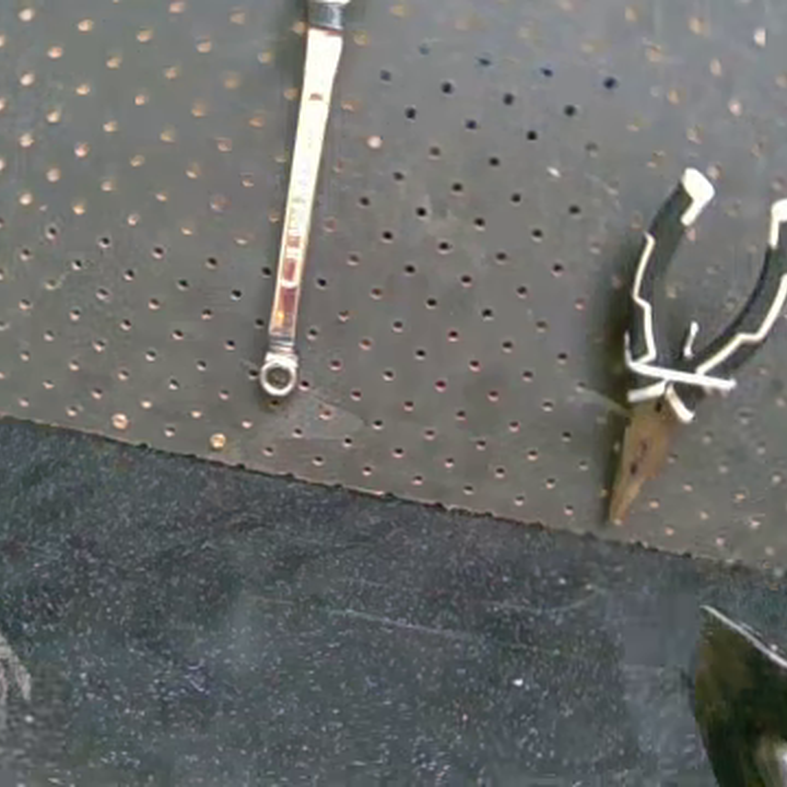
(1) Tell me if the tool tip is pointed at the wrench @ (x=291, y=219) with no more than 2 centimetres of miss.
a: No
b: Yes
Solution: a
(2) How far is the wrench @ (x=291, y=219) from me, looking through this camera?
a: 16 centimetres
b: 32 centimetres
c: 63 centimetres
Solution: b
